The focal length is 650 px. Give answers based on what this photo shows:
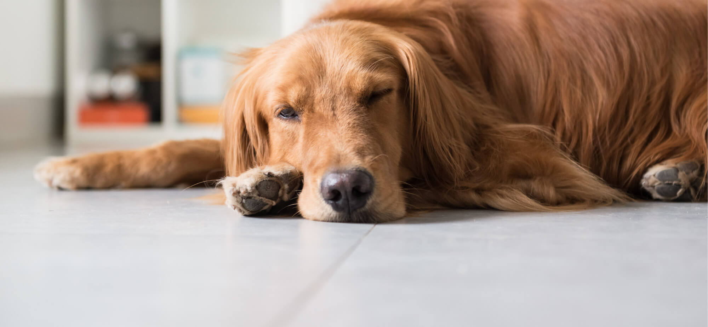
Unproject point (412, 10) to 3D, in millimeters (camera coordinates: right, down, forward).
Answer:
(186, -489, 2062)

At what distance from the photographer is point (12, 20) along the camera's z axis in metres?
4.29

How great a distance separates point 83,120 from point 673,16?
4424 mm

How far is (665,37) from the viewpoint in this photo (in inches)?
76.4

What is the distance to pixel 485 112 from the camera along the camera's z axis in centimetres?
191

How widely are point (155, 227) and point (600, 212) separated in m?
1.04

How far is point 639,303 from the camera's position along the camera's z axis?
0.83 meters

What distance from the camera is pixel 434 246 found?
117cm

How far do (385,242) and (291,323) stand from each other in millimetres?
464

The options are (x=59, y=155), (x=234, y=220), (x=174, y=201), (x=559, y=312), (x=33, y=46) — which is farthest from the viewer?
(x=33, y=46)

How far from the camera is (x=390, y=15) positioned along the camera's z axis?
6.79 feet

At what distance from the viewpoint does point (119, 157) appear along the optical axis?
2.09 meters

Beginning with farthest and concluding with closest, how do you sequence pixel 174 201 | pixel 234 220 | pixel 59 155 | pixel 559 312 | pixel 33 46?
pixel 33 46 → pixel 59 155 → pixel 174 201 → pixel 234 220 → pixel 559 312

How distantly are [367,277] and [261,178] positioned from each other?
59 centimetres

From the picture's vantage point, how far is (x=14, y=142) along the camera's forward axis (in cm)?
434

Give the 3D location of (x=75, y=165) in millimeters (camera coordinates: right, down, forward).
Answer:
(-888, 7, 2059)

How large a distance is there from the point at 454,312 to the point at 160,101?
16.1 feet

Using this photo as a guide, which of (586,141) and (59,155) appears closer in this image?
(586,141)

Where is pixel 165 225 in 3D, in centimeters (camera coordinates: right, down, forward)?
(-41, 13, 142)

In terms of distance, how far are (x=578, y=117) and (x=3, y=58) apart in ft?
12.3

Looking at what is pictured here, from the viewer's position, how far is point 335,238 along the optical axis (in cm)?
124

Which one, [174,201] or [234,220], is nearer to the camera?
[234,220]
